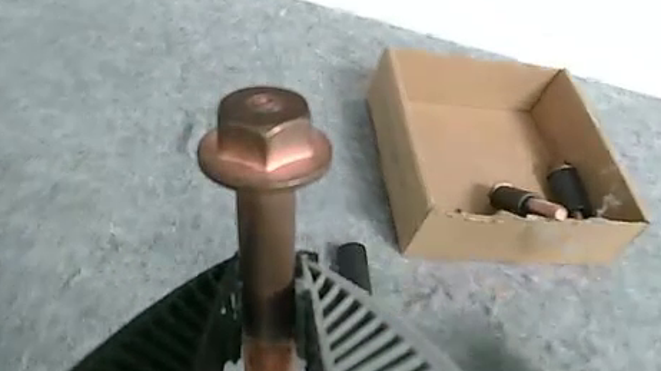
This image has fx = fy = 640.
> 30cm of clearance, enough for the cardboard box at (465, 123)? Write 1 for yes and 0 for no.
1
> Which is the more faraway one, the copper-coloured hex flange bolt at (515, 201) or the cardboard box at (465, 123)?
cardboard box
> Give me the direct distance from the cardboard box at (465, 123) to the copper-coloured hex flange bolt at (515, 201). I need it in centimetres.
9.4
